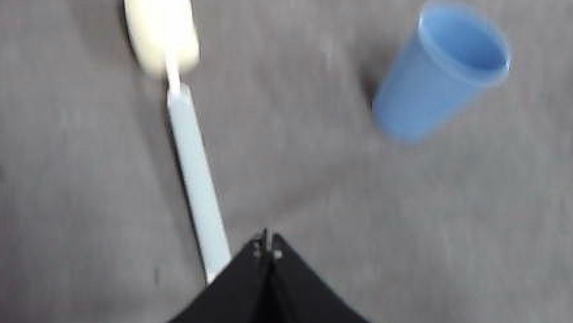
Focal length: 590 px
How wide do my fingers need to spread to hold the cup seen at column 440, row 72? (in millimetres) 72 millimetres.
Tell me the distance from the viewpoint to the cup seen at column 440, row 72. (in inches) 18.0 inches.
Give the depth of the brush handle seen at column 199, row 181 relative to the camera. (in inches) 16.5 inches.
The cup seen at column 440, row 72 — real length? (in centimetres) 12.1 centimetres.
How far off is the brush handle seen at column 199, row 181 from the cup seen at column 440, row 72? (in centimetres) 20.3 centimetres.
